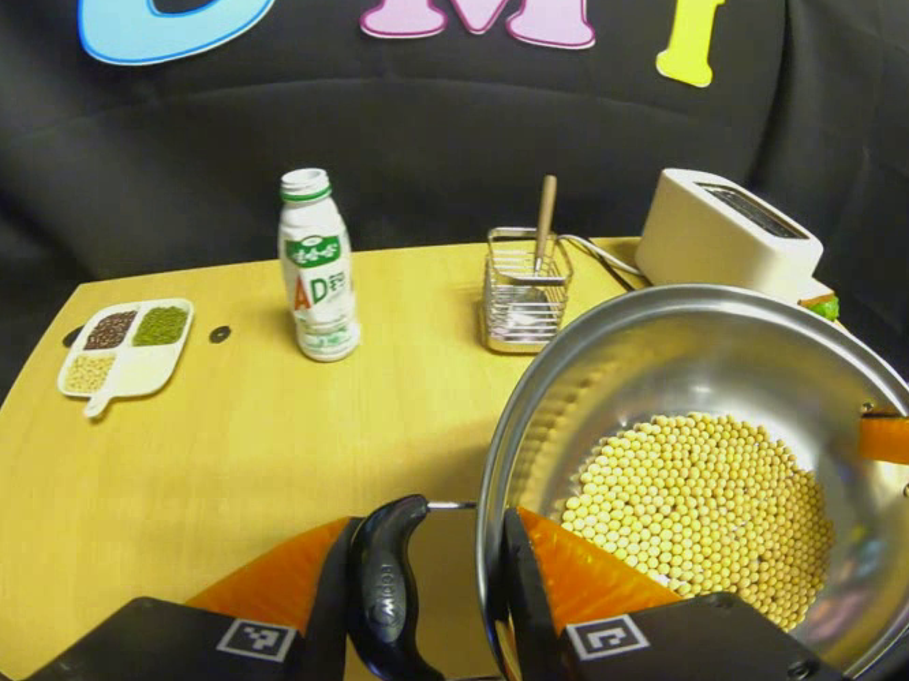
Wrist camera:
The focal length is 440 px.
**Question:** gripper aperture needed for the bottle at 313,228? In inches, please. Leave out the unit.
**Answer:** 2.4

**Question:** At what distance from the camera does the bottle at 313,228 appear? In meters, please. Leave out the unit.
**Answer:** 0.343

